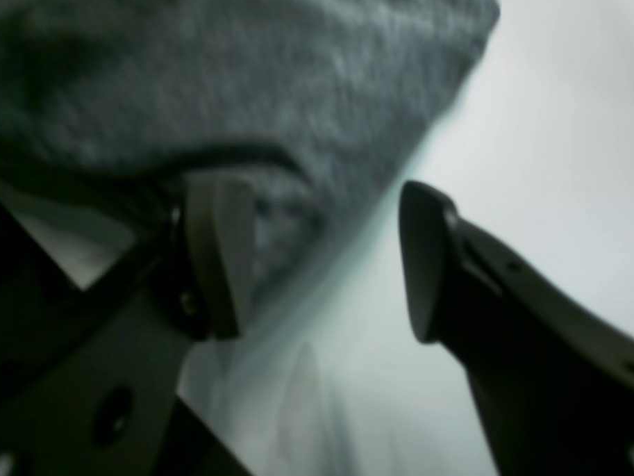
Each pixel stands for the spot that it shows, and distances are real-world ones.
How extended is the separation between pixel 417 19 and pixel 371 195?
90 mm

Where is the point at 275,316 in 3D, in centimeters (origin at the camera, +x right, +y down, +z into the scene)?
(-2.0, 3.7, 18.2)

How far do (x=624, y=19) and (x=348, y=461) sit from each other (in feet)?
0.966

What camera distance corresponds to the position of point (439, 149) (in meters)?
0.202

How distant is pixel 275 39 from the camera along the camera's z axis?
15.9 cm

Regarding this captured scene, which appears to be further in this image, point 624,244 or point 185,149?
point 624,244

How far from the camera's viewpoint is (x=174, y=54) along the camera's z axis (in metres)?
0.157

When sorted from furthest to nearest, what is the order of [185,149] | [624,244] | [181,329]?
[624,244] → [185,149] → [181,329]

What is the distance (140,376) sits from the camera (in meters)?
0.074

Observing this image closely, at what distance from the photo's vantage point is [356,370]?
182mm

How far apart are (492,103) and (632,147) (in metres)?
0.083

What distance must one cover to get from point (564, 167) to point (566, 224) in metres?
0.033

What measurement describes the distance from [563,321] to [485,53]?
0.666ft

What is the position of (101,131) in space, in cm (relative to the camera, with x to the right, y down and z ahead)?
(-8.6, -4.2, 15.3)

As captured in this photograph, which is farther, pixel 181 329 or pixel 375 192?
pixel 375 192

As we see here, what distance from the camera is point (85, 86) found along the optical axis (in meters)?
0.155

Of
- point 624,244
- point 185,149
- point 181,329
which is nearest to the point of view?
point 181,329

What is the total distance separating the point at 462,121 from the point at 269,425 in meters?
0.185

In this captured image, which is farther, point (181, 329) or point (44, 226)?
point (44, 226)

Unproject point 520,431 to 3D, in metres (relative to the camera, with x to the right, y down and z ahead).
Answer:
(0.037, 0.036, 0.069)

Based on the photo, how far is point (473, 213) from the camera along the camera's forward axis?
0.195m

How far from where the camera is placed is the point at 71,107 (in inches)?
6.07

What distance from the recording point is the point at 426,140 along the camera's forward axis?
0.667 feet
